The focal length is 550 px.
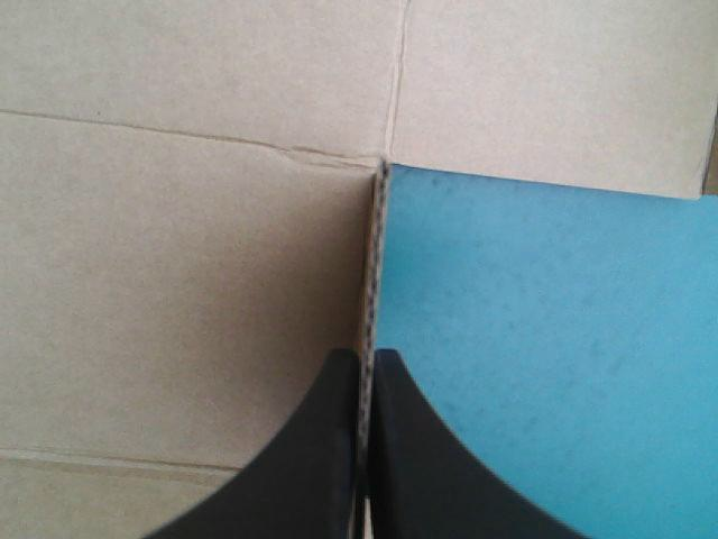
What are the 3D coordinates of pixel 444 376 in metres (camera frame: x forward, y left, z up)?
(0.187, -0.029, -0.045)

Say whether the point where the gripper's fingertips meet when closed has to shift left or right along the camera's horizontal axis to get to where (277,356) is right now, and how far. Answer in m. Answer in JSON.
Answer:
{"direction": "left", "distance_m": 0.027}

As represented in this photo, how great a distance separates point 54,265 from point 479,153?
135 mm

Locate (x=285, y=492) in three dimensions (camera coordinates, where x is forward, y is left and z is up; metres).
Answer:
(0.068, 0.009, -0.030)

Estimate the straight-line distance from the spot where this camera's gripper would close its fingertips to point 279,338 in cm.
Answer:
6.3

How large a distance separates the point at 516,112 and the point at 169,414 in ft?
0.480

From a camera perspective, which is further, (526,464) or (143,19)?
(526,464)

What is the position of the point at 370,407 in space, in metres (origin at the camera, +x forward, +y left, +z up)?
(0.101, -0.002, -0.030)

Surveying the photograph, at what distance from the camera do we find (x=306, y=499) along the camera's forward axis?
0.067 m

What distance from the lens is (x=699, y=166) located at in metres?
0.181

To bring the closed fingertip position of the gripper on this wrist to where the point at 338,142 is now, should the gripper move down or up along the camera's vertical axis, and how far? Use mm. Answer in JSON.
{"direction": "up", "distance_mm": 63}

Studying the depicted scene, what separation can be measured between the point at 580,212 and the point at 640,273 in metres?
0.030

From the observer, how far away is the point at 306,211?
0.567 feet

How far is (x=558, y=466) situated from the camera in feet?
0.647

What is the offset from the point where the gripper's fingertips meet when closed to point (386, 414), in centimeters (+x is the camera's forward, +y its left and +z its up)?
(-3.2, -0.3, 0.4)

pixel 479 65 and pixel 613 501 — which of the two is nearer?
pixel 479 65

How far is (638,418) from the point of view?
0.197m

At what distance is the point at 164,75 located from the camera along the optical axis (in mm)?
162

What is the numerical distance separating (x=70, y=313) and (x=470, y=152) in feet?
0.439

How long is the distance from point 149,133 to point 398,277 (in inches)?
3.46

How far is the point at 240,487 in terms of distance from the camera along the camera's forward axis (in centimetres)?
7.0

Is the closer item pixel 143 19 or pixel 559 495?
pixel 143 19

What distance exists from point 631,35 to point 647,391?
0.119 m

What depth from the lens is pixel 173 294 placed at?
174 millimetres

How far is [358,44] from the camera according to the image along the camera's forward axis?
16.5 cm
